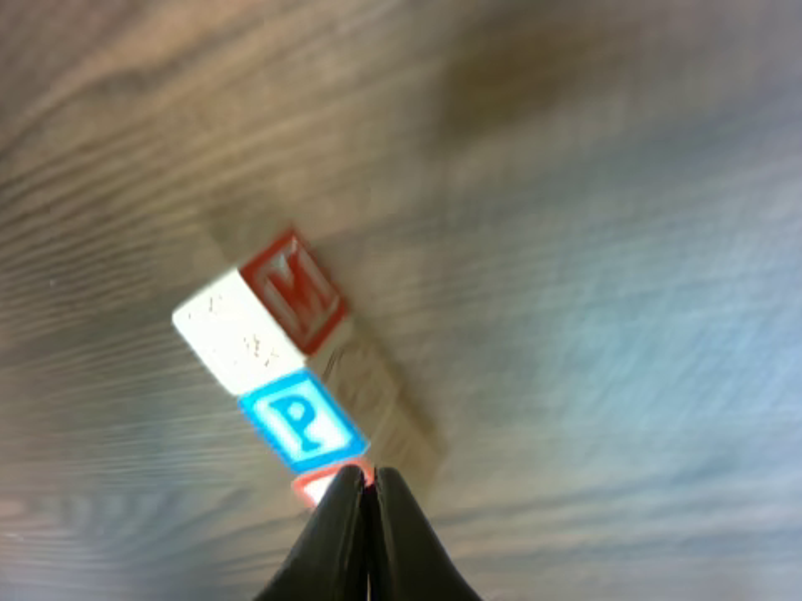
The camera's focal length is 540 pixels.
Does aligning the hand with the pale whitish block at pixel (234, 336) involve moving right? No
Is the gripper going to be short of the pale whitish block at pixel (234, 336) even after moving 3 centimeters in the direction it points? Yes
